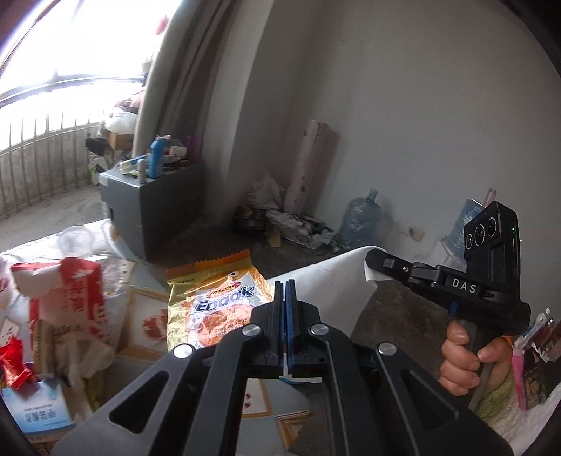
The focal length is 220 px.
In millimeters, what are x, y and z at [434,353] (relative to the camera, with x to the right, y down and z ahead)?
(841, 636, 834)

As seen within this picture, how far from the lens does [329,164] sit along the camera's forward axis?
1.547 m

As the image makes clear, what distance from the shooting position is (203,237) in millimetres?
1235

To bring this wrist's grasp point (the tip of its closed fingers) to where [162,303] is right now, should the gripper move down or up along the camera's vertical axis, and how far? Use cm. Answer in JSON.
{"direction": "down", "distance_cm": 7.0}

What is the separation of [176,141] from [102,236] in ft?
3.280

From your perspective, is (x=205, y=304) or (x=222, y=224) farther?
(x=222, y=224)

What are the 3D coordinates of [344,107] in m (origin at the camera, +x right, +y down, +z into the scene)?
(0.469, -0.956, 1.343)

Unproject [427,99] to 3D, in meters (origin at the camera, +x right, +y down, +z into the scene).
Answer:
(1.074, -1.008, 1.058)

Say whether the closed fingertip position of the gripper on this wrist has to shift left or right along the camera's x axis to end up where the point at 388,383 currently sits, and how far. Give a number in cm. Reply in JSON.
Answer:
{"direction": "right", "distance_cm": 3.4}

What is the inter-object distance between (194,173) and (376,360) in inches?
50.07

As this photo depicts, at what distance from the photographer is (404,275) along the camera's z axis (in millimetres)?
168

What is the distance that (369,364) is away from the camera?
0.207 feet

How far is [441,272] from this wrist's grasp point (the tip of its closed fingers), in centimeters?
12.4

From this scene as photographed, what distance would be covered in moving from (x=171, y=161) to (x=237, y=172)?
446 mm

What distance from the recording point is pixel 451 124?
104.9 centimetres

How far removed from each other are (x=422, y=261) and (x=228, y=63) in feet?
6.481

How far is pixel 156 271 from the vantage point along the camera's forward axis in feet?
2.978

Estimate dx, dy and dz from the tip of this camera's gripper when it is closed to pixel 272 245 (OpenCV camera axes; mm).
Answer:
(-49, 14, 1221)

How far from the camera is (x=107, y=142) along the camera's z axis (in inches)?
43.19

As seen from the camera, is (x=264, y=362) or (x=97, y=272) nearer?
(x=264, y=362)

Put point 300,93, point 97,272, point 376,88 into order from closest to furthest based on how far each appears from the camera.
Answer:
point 97,272 < point 376,88 < point 300,93

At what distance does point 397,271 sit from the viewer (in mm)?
170

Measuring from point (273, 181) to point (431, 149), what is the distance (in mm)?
1213

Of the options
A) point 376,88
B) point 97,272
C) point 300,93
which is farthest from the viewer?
point 300,93

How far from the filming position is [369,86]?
120.2cm

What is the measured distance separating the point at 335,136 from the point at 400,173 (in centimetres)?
55.6

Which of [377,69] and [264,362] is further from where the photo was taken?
[377,69]
